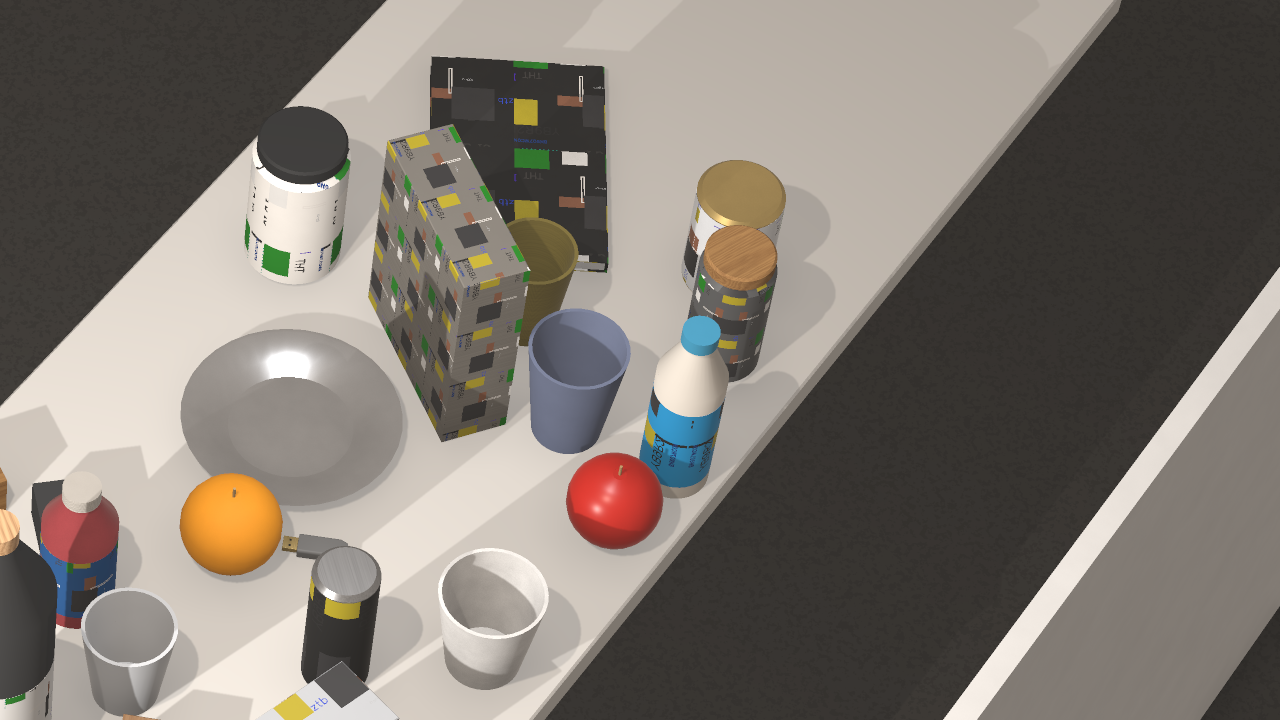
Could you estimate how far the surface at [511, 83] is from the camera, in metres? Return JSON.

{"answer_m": 4.34}

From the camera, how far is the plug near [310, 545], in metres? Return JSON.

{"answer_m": 4.02}

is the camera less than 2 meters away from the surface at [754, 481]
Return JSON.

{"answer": false}

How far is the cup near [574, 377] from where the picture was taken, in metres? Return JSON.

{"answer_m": 4.13}

